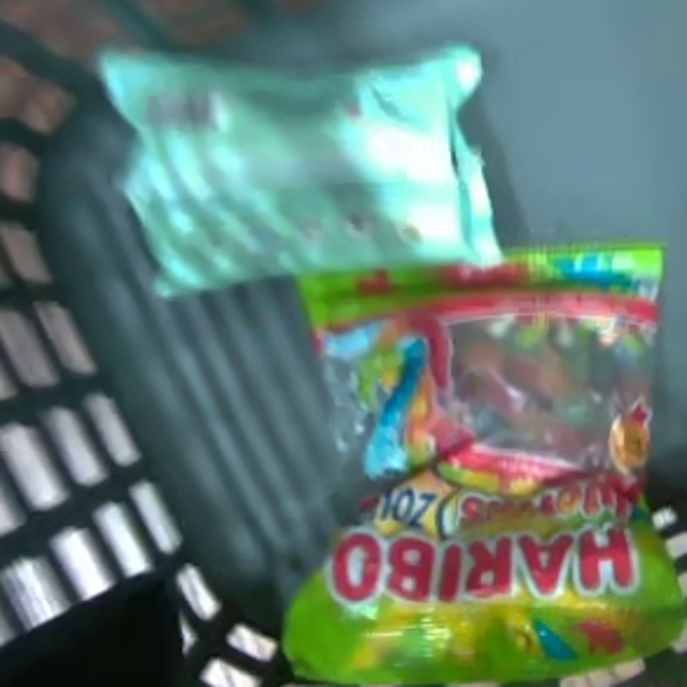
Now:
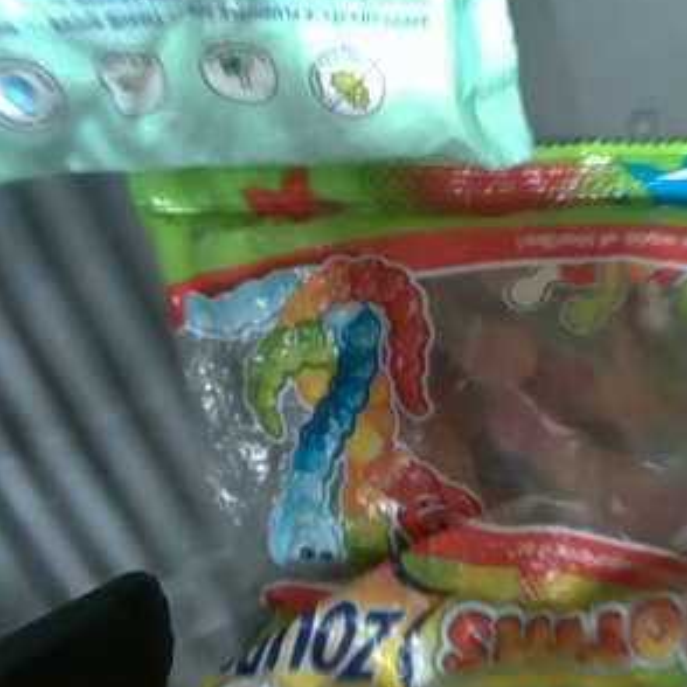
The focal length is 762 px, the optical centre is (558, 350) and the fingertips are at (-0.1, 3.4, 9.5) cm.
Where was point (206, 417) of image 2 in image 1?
[333, 399]
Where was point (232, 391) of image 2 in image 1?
[349, 384]
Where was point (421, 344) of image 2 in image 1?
[446, 356]
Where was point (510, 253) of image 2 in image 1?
[491, 310]
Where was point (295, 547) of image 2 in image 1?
[380, 468]
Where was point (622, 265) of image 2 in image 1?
[548, 314]
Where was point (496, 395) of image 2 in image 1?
[484, 381]
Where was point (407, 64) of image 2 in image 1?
[438, 222]
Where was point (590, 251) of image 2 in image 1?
[531, 307]
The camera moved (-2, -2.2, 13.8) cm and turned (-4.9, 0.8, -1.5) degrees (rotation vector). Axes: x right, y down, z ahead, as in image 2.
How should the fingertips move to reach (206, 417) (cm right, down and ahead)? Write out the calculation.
Match in image 1: (333, 399)
Lens distortion: small
Corrected for the turn = (333, 399) rotated by (4.9, -0.8, 1.5) degrees = (321, 328)
Disparity in x = 321 - 206 = 115 px
Pixels from centre = 321 - 558 = -237 px
Depth = (focal length · move right - pixels from centre · move ahead) / disparity = (762 · (-2) - (-237) · 13.8) / 115 = (-1524 - (-3270.6)) / 115 = 1746.6 / 115 = 15.2 cm
Right of the camera = (x - centre x) · depth / focal length = (206 - 558) · 15.2 / 762 = -7.0 cm
Down from the camera = (y - centre y) · depth / focal length = (417 - 350) · 15.2 / 762 = 1.3 cm
Offset = (right, down, depth) - fingertips = (-7.0, 1.3, 15.2) - (-0.1, 3.4, 9.5) = (-6.9, -2.1, 5.7) cm
Between the fingers? no
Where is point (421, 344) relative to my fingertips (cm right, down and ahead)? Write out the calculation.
Match in image 1: (446, 356)
Lens distortion: small
Corrected for the turn = (446, 356) rotated by (4.9, -0.8, 1.5) degrees = (435, 288)
Disparity in y = 288 - 344 = -56 px
Pixels from centre = 288 - 350 = -62 px
Depth = (focal length · move down - pixels from centre · move ahead) / disparity = (762 · (-2.2) - (-62) · 13.8) / (-56) = (-1676.4 - (-855.6)) / (-56) = -820.8 / (-56) = 14.7 cm
Right of the camera = (x - centre x) · depth / focal length = (421 - 558) · 14.7 / 762 = -2.6 cm
Down from the camera = (y - centre y) · depth / focal length = (344 - 350) · 14.7 / 762 = -0.1 cm
Offset = (right, down, depth) - fingertips = (-2.6, -0.1, 14.7) - (-0.1, 3.4, 9.5) = (-2.5, -3.5, 5.2) cm
Between the fingers? no
